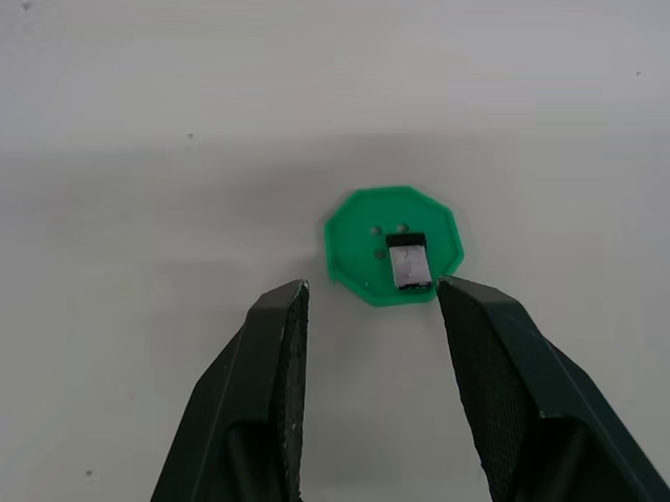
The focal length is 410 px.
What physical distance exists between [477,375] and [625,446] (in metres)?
0.024

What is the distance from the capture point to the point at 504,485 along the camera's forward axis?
66 millimetres

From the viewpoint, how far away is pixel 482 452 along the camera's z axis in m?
0.074

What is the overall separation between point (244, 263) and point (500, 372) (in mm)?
103

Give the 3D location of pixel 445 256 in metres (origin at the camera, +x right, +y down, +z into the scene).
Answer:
(0.039, 0.002, 0.144)

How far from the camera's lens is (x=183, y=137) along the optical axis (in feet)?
0.607

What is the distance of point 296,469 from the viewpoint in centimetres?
7.2

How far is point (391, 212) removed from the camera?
6.07 inches

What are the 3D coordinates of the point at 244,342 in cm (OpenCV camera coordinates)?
(-1.5, 1.6, 6.9)

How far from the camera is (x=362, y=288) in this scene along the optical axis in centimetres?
13.9

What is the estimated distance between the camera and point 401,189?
16.0cm

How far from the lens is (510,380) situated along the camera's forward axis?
6.3cm

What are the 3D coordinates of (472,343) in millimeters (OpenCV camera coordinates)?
(26, 18, 78)

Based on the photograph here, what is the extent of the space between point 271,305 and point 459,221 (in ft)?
0.323

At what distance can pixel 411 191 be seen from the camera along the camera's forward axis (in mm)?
159

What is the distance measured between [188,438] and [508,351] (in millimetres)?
50

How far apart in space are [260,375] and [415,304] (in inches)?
3.23

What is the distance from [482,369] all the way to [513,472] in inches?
0.65
